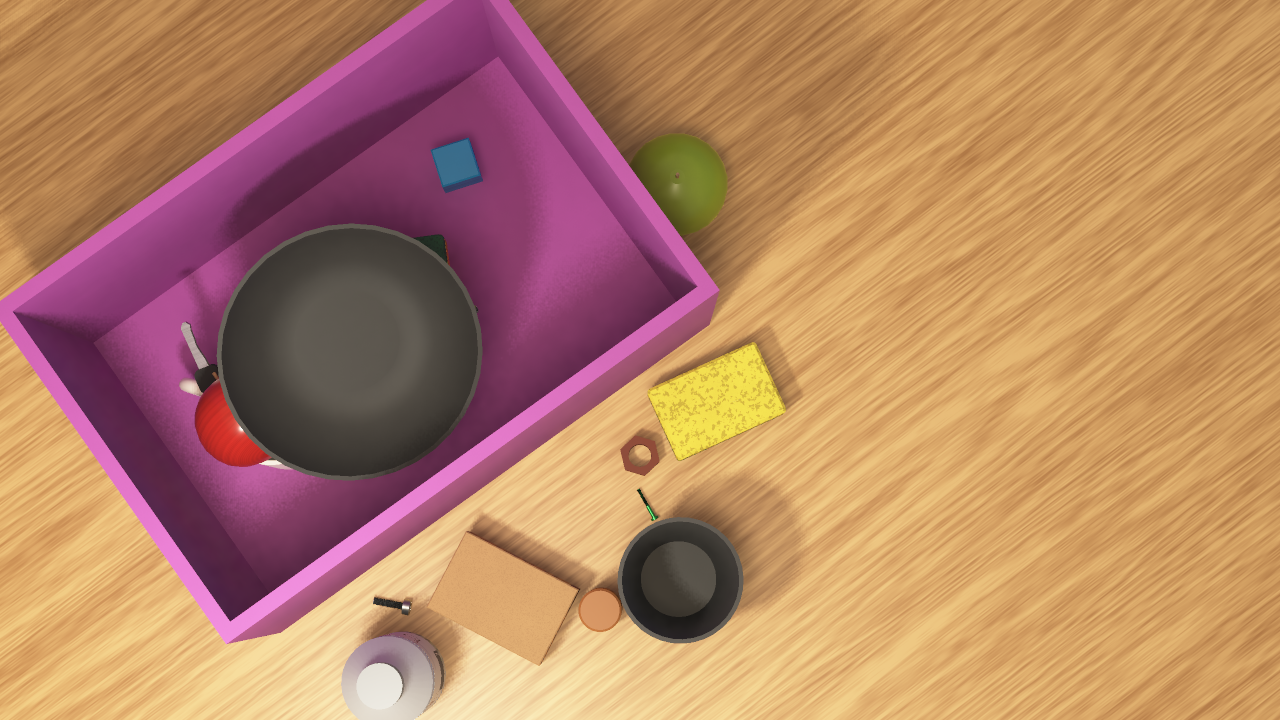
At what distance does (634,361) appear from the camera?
1.540 metres

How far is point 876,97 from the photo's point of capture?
1.702 metres

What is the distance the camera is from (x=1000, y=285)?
1.690m

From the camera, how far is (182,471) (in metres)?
1.670

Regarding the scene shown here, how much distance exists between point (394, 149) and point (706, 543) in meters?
0.366

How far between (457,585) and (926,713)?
34.8cm

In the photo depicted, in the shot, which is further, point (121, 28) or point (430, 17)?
point (121, 28)

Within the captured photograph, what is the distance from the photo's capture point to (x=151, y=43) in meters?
1.705

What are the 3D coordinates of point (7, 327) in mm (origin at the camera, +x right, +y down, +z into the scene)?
(-399, -21, 1467)

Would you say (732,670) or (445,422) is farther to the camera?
(732,670)

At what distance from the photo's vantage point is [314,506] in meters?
1.674

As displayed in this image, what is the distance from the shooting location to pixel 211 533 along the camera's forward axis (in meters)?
1.608

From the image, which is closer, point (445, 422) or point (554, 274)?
point (445, 422)

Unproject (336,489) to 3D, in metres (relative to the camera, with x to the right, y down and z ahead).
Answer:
(-0.219, 0.093, 1.675)

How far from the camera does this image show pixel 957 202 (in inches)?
66.74

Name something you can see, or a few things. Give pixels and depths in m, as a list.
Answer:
- bowl [349,352]: 1.557 m
- sponge [716,401]: 1.655 m

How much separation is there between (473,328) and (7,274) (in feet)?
1.261

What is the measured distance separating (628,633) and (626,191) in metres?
0.355
